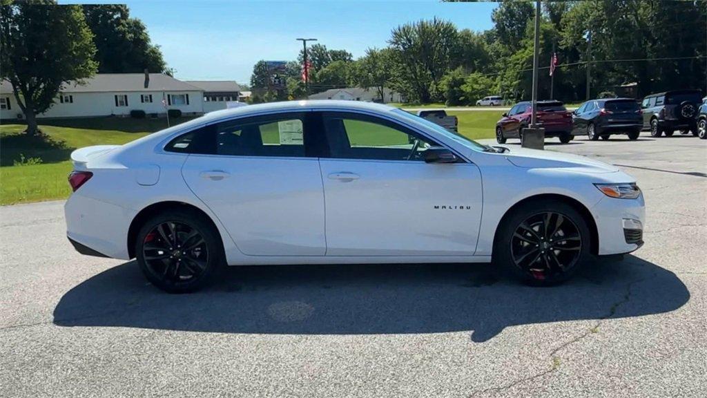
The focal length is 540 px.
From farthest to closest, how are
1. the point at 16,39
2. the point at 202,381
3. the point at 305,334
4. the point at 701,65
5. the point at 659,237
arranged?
the point at 701,65 > the point at 16,39 > the point at 659,237 > the point at 305,334 > the point at 202,381

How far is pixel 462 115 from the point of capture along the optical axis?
172ft

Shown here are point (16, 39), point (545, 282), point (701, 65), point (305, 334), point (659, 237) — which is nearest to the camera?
point (305, 334)

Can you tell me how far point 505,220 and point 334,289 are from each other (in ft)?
5.31

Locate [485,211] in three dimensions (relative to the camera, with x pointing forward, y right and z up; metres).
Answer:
(4.55, 1.12, -0.10)

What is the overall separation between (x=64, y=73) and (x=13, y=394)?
2024 inches

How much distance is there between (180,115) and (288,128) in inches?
2607

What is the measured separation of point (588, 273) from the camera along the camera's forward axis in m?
5.05

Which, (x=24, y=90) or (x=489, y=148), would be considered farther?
(x=24, y=90)

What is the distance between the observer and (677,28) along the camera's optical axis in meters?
55.2

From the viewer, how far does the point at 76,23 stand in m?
48.3

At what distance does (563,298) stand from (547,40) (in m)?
73.8

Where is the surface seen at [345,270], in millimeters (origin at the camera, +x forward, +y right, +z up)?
(5383, -80, -719)

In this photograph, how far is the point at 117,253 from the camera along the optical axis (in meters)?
4.78

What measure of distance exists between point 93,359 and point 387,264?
2779mm

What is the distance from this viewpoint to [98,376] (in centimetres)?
337

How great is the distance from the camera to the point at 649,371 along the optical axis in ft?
10.6

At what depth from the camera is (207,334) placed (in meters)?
3.96

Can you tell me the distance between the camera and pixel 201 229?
4.67 m

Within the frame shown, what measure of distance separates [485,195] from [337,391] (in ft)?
7.15

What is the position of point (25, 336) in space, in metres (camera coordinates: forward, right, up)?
(4.02, -2.47, -1.03)

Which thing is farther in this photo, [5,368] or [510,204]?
[510,204]

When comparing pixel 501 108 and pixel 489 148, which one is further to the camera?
pixel 501 108
